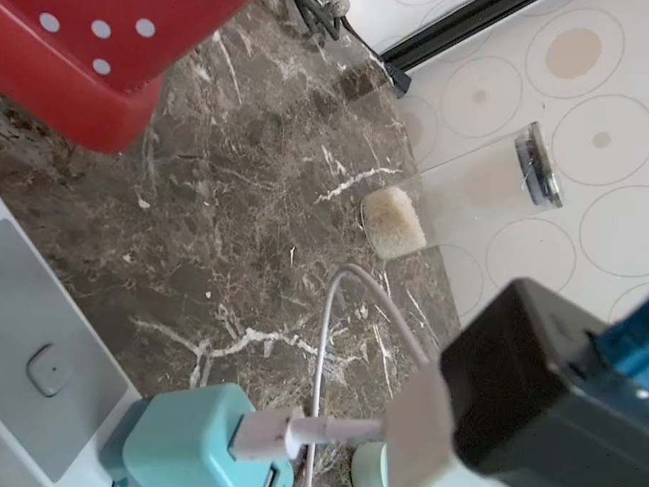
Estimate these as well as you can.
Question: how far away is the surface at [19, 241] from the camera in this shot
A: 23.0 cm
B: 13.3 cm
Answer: B: 13.3 cm

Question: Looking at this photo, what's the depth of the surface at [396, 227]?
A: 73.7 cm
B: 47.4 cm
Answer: B: 47.4 cm

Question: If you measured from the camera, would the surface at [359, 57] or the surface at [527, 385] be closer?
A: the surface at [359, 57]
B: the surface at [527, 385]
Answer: B: the surface at [527, 385]

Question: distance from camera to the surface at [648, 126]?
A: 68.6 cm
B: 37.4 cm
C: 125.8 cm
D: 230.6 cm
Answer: A: 68.6 cm

